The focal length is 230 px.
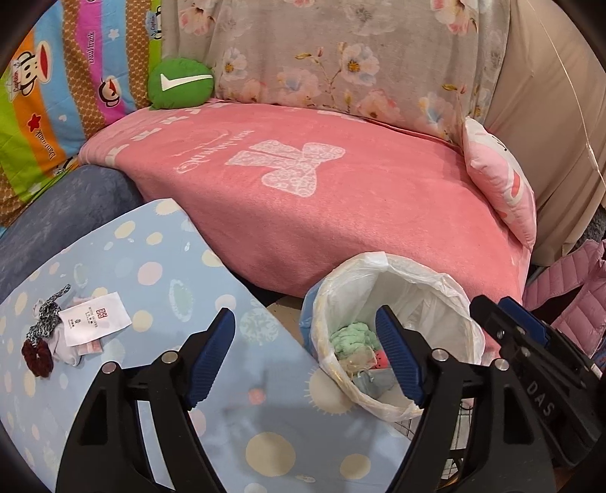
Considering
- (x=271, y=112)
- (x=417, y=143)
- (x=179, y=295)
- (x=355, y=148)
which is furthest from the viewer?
(x=271, y=112)

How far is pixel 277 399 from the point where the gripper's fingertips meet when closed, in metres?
0.158

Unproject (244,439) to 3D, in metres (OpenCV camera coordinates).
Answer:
(-0.062, 0.201, 0.174)

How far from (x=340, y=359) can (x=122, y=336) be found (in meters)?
0.380

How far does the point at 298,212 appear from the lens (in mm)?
390

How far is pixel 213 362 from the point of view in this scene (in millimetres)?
84

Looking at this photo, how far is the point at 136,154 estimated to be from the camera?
506 millimetres

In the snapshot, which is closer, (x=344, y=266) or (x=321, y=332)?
(x=321, y=332)

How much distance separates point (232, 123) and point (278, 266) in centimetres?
54.5

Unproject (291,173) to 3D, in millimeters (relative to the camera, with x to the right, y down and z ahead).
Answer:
(-24, -147, 456)

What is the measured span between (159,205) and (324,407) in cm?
47.7

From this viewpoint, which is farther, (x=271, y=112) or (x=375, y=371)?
(x=271, y=112)

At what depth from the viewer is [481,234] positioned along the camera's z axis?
0.395 m

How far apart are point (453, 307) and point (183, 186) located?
564mm

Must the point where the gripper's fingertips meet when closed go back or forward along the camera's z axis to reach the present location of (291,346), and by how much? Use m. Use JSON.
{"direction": "forward", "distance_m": 0.130}

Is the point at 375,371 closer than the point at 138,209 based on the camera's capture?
Yes

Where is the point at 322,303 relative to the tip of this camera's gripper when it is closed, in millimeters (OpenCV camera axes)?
(24, 38, 158)

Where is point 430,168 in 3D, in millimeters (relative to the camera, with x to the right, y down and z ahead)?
(363, -223, 569)

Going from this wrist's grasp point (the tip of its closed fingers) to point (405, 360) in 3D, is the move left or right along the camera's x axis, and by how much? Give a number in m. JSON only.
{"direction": "right", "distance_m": 0.041}

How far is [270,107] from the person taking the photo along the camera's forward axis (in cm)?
86.1

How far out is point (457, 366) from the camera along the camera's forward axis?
64 millimetres

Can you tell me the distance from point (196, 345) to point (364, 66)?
0.957 m

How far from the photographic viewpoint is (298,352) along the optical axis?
0.844 feet

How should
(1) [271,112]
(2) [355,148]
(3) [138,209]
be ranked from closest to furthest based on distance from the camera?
(3) [138,209] < (2) [355,148] < (1) [271,112]

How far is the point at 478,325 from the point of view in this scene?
0.856 ft

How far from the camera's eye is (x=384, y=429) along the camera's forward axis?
0.192 m

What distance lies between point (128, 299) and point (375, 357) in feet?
1.455
